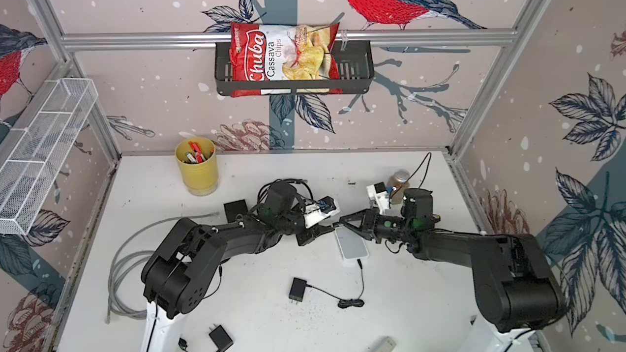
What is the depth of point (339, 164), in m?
1.200
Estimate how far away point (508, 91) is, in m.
1.012
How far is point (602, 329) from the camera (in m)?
0.734
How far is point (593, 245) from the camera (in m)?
0.743
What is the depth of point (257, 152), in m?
1.269
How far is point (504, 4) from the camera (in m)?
0.898
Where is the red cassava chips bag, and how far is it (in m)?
(257, 51), 0.888 m
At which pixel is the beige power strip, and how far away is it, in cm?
(383, 349), 79.0 cm
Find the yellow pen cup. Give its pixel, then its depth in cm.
(198, 164), 100.3 cm
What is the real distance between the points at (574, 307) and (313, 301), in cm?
57.8
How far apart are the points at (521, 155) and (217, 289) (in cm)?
87.3
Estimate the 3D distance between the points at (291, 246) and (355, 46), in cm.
54.2
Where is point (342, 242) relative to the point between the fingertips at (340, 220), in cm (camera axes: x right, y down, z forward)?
1.5, 6.4, 4.6
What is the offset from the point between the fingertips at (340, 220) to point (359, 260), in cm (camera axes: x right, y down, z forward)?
5.5, 10.9, 2.3
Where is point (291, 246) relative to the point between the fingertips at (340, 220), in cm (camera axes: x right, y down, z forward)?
-13.1, 5.9, -5.0
